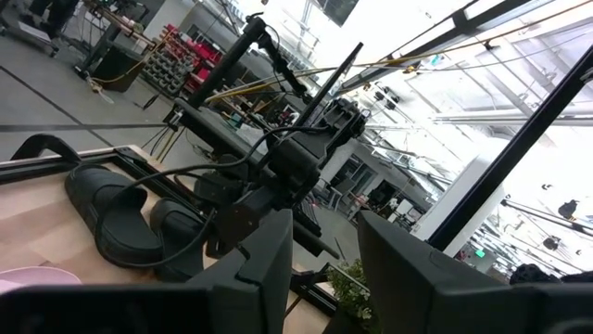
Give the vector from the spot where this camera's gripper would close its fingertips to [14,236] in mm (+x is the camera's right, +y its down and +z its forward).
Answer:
(-349, 60, 244)

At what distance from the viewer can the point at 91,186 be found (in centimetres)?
46.4

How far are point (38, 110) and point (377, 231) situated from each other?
3.24 metres

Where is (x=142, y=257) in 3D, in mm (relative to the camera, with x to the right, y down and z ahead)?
(-229, 127, 434)

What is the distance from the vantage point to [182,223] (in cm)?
59.6

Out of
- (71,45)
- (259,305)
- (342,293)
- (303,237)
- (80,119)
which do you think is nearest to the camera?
(259,305)

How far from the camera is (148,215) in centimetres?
58.5

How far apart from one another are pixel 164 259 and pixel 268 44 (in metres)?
0.88

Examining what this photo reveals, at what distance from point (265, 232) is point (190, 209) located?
663mm

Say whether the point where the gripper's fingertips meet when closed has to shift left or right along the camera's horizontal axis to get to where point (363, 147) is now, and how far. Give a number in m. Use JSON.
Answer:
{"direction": "right", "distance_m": 1.032}

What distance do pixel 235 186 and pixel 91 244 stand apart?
21.8 cm

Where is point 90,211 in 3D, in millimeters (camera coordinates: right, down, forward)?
(-312, 61, 443)

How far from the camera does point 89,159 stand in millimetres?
584

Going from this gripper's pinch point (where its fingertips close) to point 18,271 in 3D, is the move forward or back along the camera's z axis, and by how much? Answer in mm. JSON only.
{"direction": "forward", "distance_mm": 208}

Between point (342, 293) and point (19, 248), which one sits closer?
point (19, 248)

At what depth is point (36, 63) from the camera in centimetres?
311.4

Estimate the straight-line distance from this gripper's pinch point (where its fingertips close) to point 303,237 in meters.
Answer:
0.96

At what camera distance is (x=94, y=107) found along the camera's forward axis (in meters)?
3.18

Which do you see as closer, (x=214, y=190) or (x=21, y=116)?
(x=214, y=190)

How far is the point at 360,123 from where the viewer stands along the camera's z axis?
22.45 inches

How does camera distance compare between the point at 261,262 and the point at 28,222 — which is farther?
the point at 28,222

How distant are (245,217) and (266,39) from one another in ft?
2.93

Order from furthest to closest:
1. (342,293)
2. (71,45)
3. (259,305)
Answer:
(71,45)
(342,293)
(259,305)

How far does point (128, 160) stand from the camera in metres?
0.69

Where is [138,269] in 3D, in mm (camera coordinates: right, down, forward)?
(-237, 147, 439)

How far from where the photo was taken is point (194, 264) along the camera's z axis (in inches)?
20.79

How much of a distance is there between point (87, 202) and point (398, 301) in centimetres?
51.1
